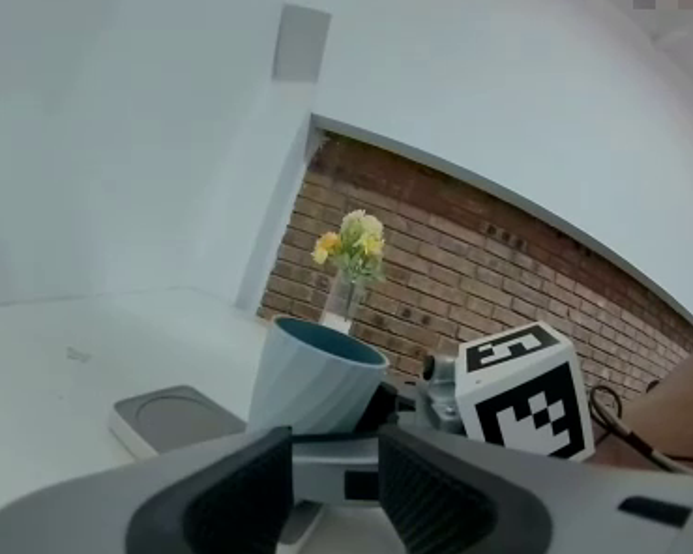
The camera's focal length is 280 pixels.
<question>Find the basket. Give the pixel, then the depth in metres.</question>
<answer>Basket not visible.</answer>
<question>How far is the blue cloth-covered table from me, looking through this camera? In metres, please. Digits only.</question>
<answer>Not in the image.</answer>
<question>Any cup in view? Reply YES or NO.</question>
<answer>YES.</answer>
